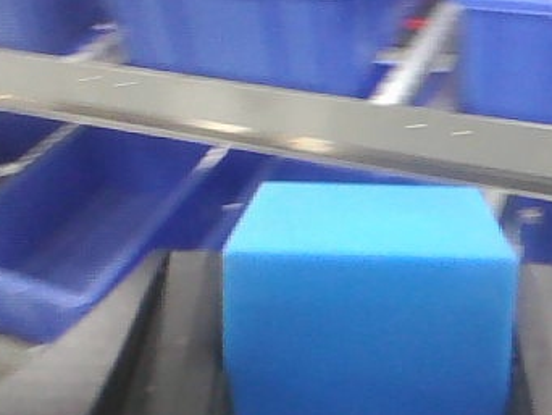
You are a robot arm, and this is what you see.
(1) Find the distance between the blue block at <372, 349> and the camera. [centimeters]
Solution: 9.6 centimeters.
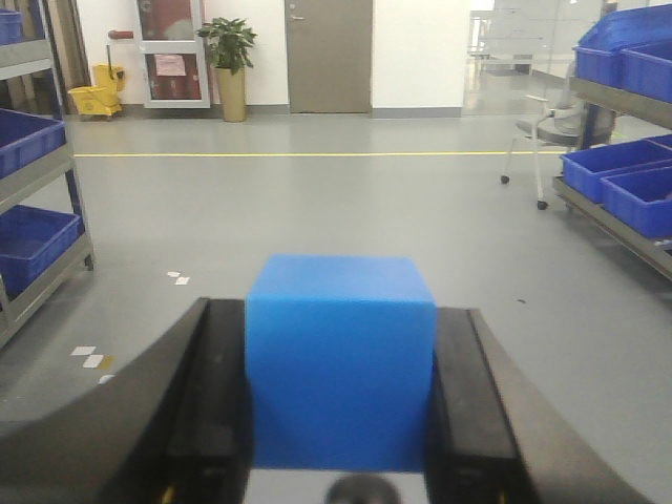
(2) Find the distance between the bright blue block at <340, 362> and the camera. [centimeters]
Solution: 11.0 centimeters.
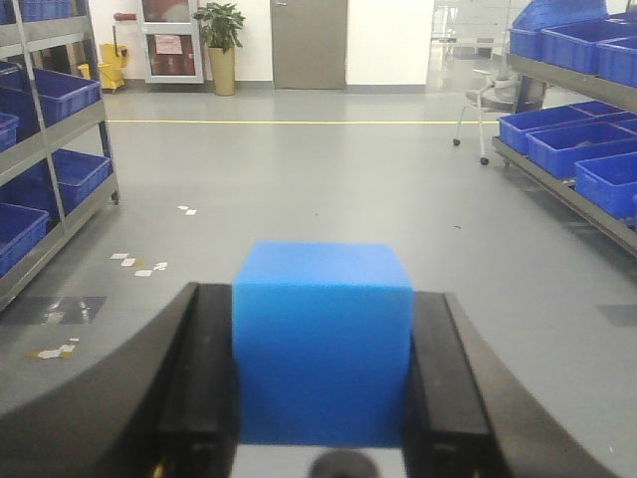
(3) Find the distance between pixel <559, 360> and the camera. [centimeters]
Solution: 157.6 centimeters.
